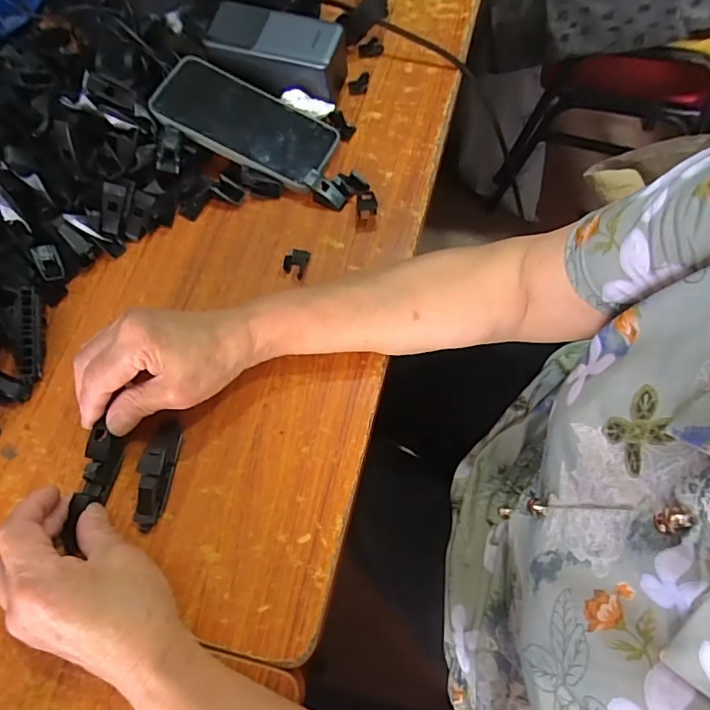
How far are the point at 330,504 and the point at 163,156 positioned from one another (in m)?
0.344

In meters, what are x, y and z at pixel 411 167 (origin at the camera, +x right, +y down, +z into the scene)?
(0.053, -0.173, 0.490)

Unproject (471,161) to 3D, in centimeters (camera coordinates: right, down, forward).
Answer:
(27.2, -44.1, 121.1)

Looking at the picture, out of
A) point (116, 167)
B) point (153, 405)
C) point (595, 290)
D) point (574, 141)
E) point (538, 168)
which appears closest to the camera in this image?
point (595, 290)

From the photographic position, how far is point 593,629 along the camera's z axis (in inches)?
8.84

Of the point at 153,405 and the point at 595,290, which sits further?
the point at 153,405

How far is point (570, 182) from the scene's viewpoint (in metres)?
1.162

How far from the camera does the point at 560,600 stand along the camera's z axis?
252mm

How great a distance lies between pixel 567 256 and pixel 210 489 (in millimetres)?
292

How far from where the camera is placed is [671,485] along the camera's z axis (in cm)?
20.8

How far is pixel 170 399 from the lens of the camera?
0.331 m

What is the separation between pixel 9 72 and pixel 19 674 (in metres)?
0.494

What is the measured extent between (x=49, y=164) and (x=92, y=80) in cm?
8.7

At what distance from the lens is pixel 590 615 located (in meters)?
0.230

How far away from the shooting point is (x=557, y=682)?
23.8 centimetres

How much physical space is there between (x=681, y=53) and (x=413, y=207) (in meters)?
0.729

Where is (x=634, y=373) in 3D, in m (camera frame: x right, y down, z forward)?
(0.147, 0.012, 0.261)

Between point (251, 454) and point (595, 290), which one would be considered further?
point (251, 454)

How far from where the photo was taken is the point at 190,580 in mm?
324

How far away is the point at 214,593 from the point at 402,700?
0.657m

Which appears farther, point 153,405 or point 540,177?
point 540,177

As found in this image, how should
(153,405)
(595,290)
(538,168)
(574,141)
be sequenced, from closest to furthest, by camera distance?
(595,290) → (153,405) → (574,141) → (538,168)

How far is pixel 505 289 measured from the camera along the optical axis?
0.362 metres
